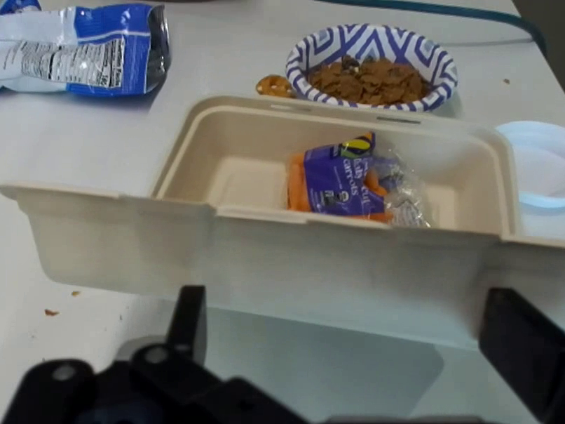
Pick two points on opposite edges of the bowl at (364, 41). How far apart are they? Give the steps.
Actual span ≈ 15.2 cm
Edge pixels: (287, 60), (457, 72)
Span in pixels = sqrt((457 - 287)^2 + (72 - 60)^2) = 170 px
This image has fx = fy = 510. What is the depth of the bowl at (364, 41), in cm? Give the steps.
Depth = focal length * actual span / span in pixels = 510 * 15.2 / 170 = 45.6 cm
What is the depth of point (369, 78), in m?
0.488
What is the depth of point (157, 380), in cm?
10.7
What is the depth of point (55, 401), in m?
0.099
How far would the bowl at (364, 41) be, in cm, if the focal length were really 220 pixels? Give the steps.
Depth = focal length * actual span / span in pixels = 220 * 15.2 / 170 = 19.7 cm
